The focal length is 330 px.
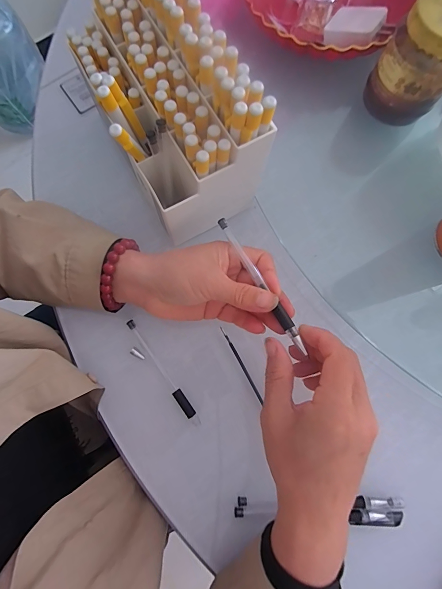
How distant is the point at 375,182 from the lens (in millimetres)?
459

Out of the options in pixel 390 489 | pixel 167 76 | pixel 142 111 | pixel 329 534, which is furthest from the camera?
pixel 390 489

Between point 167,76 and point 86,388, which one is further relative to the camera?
point 86,388

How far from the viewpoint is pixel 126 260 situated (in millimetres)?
275

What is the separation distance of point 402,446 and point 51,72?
58.4cm

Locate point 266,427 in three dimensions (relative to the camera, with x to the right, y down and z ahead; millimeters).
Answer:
(31, 93, 243)

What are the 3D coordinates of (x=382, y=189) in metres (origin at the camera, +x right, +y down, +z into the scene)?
(0.221, -0.146, 0.456)

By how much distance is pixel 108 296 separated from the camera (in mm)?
287

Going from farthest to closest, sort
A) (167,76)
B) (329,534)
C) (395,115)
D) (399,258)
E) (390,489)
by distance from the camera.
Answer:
(399,258) → (395,115) → (390,489) → (167,76) → (329,534)

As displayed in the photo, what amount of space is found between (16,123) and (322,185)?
3.947 ft

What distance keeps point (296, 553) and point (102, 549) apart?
0.155 m

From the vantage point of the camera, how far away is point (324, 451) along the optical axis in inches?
8.46

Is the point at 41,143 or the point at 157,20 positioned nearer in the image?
the point at 157,20

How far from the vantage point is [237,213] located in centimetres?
37.2

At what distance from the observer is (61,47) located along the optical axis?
0.397 m

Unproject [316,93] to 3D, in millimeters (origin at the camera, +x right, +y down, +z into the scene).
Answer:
(122, -261, 412)

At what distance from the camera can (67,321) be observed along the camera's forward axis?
13.34 inches

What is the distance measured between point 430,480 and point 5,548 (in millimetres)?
356

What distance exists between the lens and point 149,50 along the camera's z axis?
0.826ft

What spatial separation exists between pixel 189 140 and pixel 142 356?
207 millimetres

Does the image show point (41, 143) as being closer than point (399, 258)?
Yes

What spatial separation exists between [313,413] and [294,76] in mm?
395

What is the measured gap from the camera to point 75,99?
391mm
